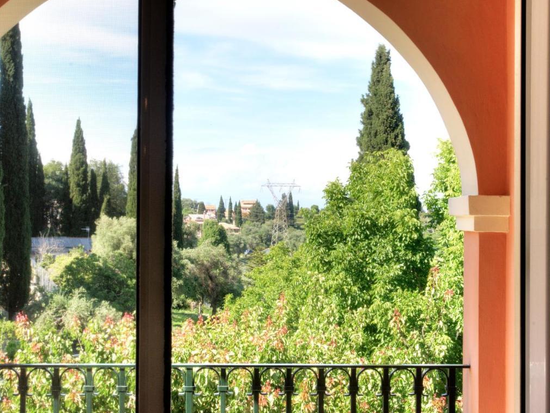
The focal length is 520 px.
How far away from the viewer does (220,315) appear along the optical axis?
6.31m

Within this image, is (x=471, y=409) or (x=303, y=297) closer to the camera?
(x=471, y=409)

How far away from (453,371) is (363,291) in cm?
594

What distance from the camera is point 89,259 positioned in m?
0.90

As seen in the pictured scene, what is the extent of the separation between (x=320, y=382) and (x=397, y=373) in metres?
4.60

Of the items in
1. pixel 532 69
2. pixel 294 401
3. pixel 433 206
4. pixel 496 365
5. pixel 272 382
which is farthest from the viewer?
pixel 433 206

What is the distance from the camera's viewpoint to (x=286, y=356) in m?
6.13

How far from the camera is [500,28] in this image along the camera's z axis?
67.6 inches

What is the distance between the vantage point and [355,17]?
9066mm

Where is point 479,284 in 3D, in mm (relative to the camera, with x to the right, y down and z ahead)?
(697, 266, 1822)

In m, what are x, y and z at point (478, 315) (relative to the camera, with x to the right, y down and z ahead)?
(0.68, 0.37, 1.79)

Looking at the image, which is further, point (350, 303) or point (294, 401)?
point (350, 303)

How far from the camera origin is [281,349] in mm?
5979

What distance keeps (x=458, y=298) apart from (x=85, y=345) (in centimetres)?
714

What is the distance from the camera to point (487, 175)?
1854 mm

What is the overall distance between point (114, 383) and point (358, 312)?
24.2 ft

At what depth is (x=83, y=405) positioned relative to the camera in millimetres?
902

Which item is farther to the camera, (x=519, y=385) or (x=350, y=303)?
(x=350, y=303)

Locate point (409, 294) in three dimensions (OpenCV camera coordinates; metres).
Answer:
(2.01, 1.32, 7.94)

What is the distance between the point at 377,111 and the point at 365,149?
66 centimetres

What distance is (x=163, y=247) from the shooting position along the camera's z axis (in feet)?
2.99

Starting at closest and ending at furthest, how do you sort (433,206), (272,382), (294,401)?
1. (272,382)
2. (294,401)
3. (433,206)

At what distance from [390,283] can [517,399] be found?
7142mm
